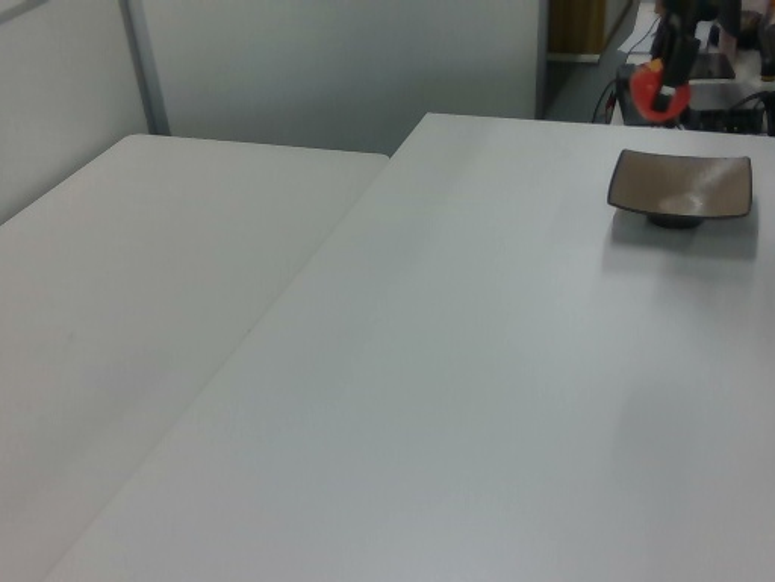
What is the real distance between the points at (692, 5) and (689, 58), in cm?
6.5
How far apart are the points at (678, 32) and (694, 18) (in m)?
0.023
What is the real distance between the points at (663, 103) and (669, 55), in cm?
6.1
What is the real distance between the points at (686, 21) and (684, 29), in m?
0.009
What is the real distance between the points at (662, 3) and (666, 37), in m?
0.042
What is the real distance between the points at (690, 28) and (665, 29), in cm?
5.2
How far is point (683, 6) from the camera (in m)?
1.167
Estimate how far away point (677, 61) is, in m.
1.172
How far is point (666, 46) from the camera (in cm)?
120.1
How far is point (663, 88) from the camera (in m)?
1.212
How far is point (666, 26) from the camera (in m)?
1.222
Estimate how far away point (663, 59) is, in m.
1.203
